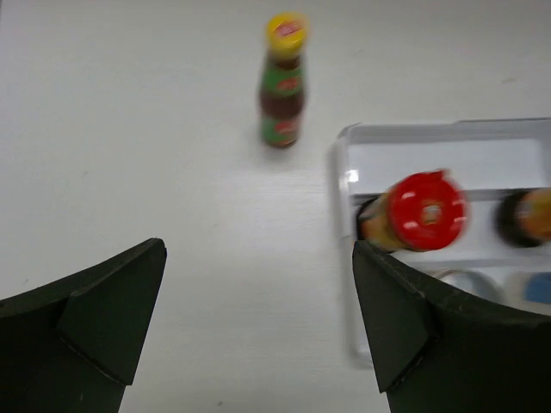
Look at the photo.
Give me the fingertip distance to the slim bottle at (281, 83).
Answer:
approximately 19.9cm
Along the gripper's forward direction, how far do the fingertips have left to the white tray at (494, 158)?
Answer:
approximately 24.2cm
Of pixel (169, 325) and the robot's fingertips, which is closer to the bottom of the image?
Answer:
pixel (169, 325)
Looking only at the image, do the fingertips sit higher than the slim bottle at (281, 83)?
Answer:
no
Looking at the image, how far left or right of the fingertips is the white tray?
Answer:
29.2cm right
